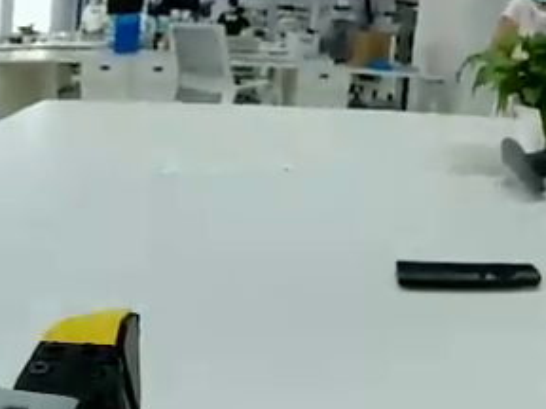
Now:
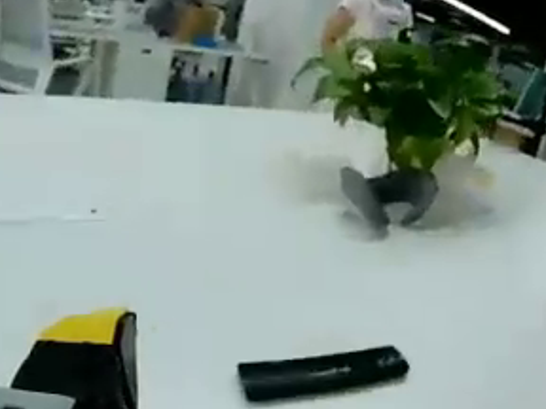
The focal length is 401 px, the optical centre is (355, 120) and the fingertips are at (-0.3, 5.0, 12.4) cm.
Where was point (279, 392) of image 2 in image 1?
[429, 284]
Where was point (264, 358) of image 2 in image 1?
[418, 260]
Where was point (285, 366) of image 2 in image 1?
[435, 267]
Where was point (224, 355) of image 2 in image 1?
[385, 257]
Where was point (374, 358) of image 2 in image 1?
[513, 271]
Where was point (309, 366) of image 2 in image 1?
[456, 269]
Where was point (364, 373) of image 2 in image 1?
[503, 280]
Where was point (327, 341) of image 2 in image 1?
[474, 257]
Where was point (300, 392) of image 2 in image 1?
[446, 287]
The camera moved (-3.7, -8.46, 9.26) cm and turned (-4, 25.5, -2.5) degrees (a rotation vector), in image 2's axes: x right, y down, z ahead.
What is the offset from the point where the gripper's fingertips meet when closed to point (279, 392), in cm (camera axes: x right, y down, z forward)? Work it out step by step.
In image 1: (429, 284)
Lens distortion: too large to triangulate
Depth: about 25.4 cm
Right of the camera: about -5.9 cm
Down from the camera: about 21.0 cm
Offset = (right, down, depth) - fingertips = (-5.9, 21.0, 25.4) - (-0.3, 5.0, 12.4) = (-5.6, 16.0, 13.0) cm
Between the fingers? no
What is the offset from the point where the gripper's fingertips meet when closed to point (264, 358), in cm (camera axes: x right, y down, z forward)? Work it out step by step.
In image 1: (418, 260)
Lens distortion: too large to triangulate
Depth: about 29.5 cm
Right of the camera: about -7.8 cm
Down from the camera: about 20.5 cm
Offset = (right, down, depth) - fingertips = (-7.8, 20.5, 29.5) - (-0.3, 5.0, 12.4) = (-7.5, 15.5, 17.1) cm
Between the fingers? no
